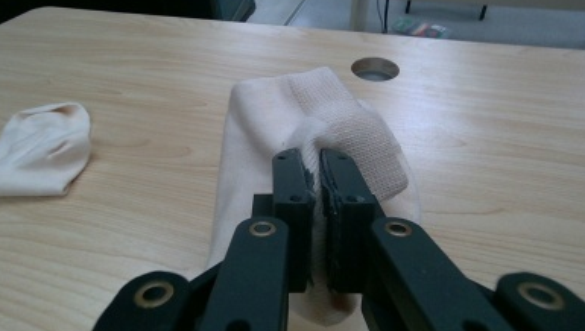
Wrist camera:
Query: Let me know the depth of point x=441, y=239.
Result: Around 0.208 m.
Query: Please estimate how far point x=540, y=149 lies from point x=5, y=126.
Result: roughly 0.466 m
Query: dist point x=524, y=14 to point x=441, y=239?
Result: Somewhere around 2.198 m.
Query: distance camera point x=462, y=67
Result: It's 0.345 m away.
